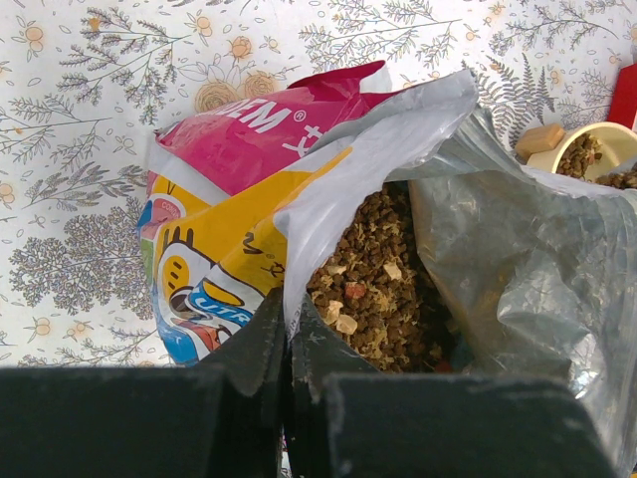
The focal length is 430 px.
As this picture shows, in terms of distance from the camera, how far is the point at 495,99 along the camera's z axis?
1.488ft

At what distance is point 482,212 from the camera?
0.794 ft

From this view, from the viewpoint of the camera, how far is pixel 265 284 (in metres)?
0.15

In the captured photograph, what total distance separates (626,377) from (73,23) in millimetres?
445

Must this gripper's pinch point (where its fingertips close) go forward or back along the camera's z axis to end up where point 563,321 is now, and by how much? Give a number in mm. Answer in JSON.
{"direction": "forward", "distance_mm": 67}

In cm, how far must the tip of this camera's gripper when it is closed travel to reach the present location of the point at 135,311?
27.0

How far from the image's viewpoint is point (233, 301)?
6.38 inches

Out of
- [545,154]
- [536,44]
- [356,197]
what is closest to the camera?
[356,197]

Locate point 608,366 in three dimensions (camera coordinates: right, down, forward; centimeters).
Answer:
(13.0, 5.7, 19.7)

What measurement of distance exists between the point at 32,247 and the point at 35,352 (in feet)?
0.29

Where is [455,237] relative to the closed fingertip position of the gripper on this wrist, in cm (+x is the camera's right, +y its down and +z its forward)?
(9.2, -2.1, 11.1)

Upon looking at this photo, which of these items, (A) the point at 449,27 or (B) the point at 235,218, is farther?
(A) the point at 449,27

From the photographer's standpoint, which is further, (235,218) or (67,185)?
(67,185)

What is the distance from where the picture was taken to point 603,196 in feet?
0.60

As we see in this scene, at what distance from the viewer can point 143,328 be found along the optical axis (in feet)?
1.21

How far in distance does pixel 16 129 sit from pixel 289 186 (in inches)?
12.53

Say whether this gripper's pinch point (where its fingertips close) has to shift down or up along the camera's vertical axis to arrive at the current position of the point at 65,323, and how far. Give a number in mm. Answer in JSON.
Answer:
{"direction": "down", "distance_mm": 52}

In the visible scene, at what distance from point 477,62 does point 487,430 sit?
0.48 metres

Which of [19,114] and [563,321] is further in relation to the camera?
[19,114]

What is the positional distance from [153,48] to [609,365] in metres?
0.39

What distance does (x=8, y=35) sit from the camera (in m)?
0.33

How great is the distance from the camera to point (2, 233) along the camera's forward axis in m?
0.34

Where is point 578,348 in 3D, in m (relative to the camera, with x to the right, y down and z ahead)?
(0.123, 0.052, 0.207)

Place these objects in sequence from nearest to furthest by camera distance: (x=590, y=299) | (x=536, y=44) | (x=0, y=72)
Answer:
(x=590, y=299)
(x=0, y=72)
(x=536, y=44)

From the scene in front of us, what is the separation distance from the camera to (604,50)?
487mm

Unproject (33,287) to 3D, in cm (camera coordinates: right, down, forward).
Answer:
(-24.1, 4.1, 34.5)
